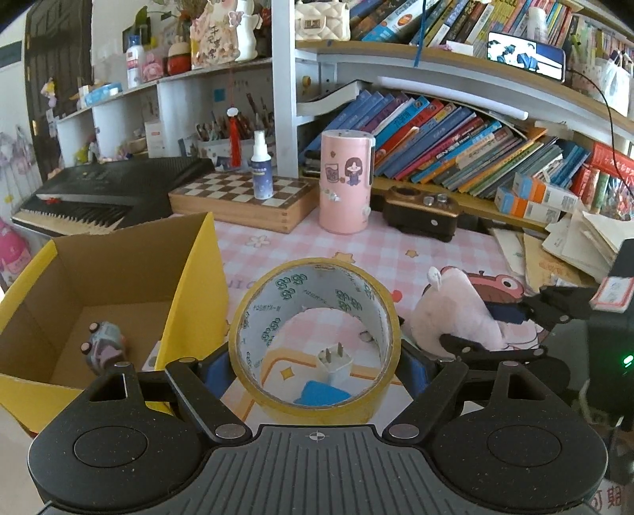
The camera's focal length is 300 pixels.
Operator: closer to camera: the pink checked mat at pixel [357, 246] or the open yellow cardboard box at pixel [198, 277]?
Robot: The open yellow cardboard box
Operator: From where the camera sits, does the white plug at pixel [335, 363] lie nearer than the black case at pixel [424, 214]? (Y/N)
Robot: Y
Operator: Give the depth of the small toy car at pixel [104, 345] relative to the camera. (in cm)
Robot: 23.7 cm
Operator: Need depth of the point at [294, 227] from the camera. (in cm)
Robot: 50.1 cm
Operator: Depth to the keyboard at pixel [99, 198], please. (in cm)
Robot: 60.6 cm
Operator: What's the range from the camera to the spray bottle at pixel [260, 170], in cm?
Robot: 45.8 cm
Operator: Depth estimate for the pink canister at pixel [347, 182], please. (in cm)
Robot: 43.5 cm
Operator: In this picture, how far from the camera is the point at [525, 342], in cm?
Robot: 29.2 cm
